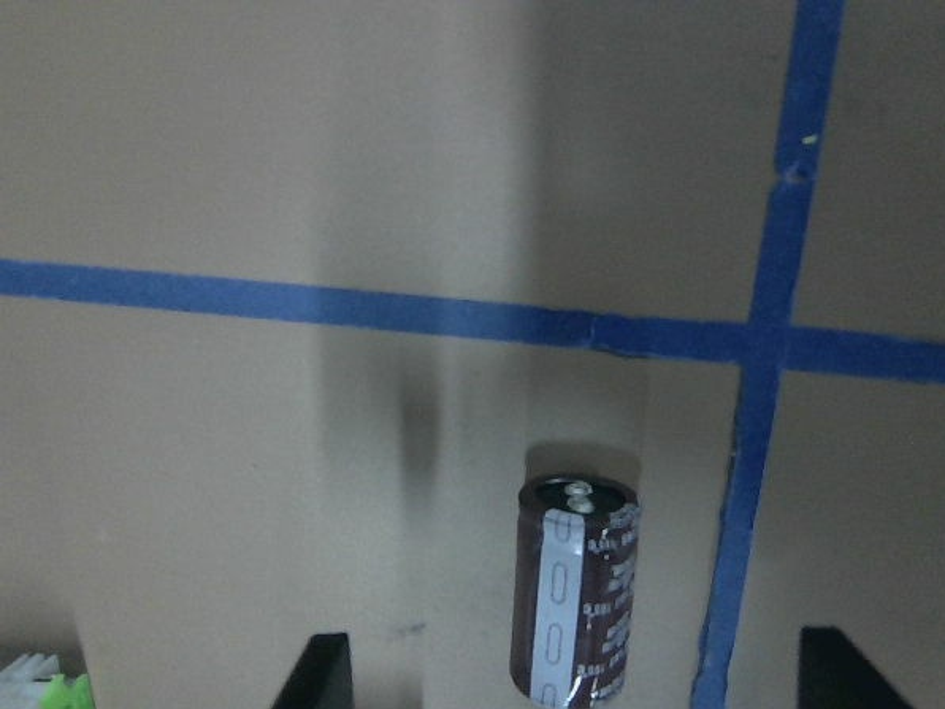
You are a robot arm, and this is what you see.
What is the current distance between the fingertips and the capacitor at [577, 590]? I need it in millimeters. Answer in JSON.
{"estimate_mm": 13}
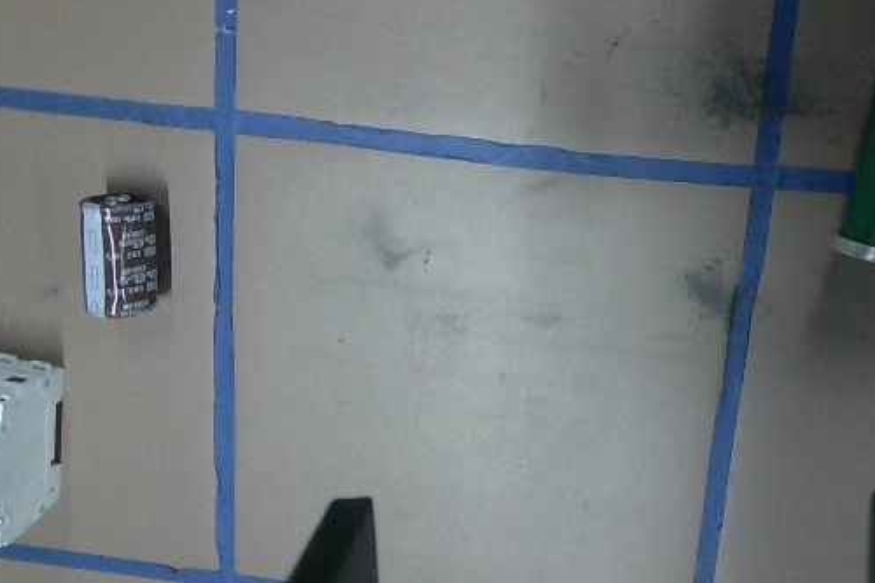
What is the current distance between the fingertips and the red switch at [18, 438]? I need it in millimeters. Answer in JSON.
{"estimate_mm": 336}
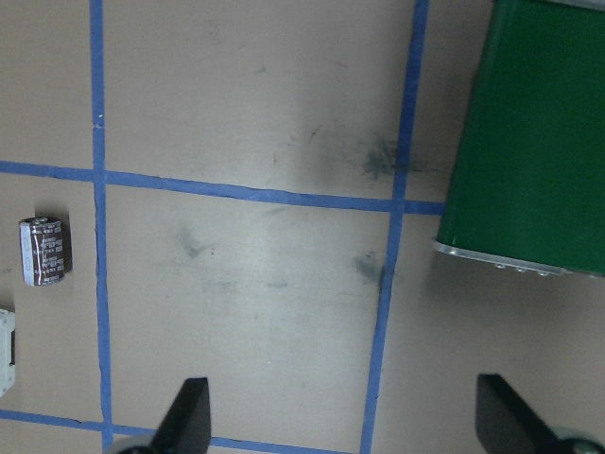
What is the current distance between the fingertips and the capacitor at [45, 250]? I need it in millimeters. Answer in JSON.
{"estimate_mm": 290}
